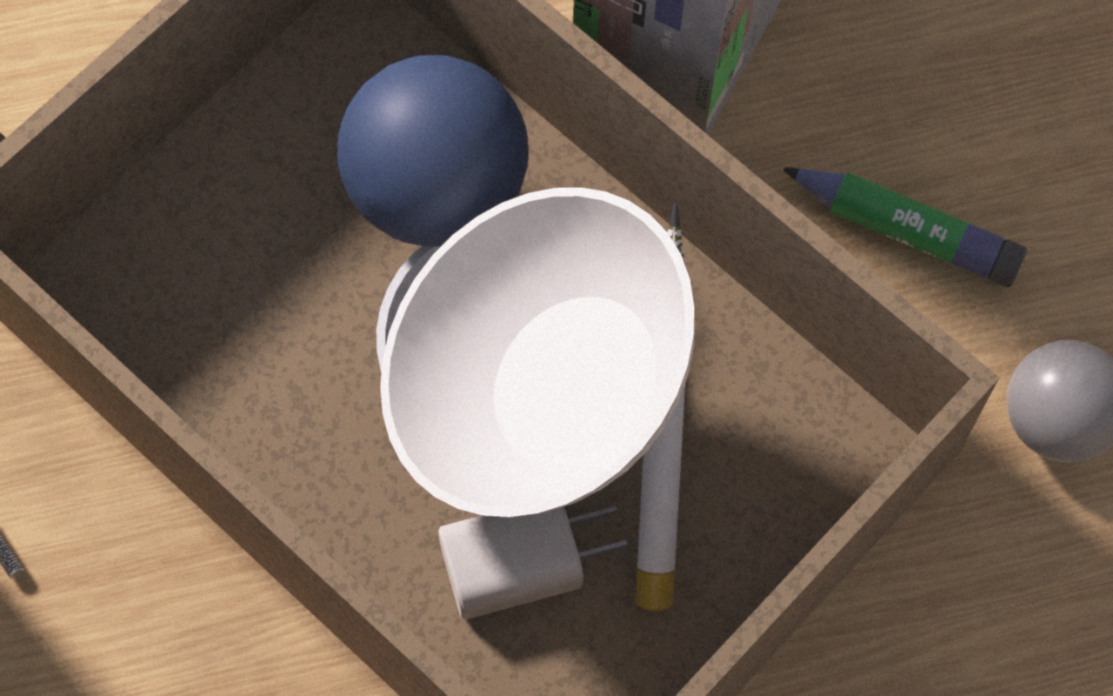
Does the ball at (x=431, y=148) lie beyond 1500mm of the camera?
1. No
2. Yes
1. No
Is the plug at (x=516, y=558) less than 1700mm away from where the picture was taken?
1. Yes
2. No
1. Yes
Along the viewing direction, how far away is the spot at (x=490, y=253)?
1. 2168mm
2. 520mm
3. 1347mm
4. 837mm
4. 837mm
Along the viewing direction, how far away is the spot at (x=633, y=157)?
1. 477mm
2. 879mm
2. 879mm
